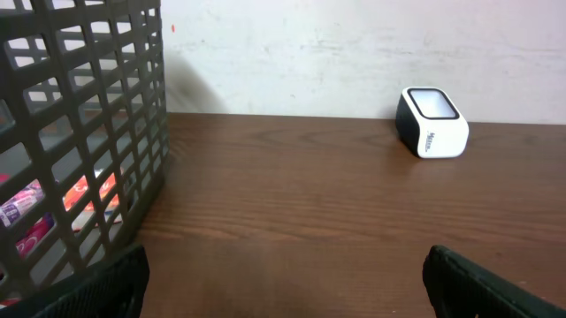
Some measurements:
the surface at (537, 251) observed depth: 0.320 m
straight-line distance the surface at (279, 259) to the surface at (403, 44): 0.465 m
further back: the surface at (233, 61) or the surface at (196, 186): The surface at (233, 61)
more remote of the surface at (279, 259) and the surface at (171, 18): The surface at (171, 18)
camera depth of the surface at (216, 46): 0.535 m
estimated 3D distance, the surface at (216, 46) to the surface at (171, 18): 0.089 m
